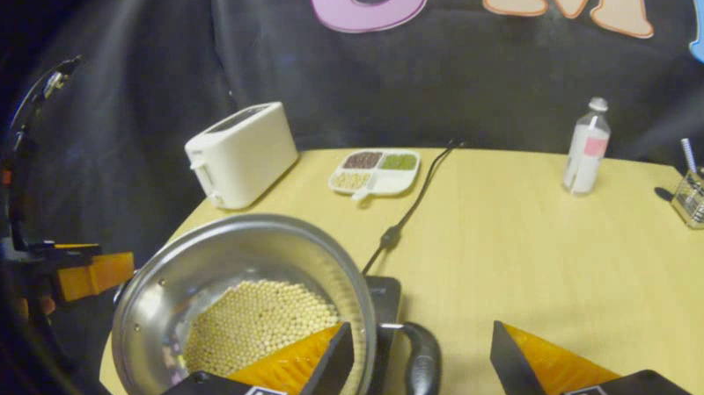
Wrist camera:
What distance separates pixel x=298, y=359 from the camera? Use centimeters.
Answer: 11 centimeters
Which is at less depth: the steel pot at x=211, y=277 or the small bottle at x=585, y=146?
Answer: The steel pot
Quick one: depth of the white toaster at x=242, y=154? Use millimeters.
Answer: 473 millimeters
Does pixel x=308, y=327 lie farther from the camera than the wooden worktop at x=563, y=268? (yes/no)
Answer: No
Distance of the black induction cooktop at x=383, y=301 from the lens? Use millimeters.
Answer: 252 millimeters
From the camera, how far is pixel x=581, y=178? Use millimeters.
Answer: 357 millimeters
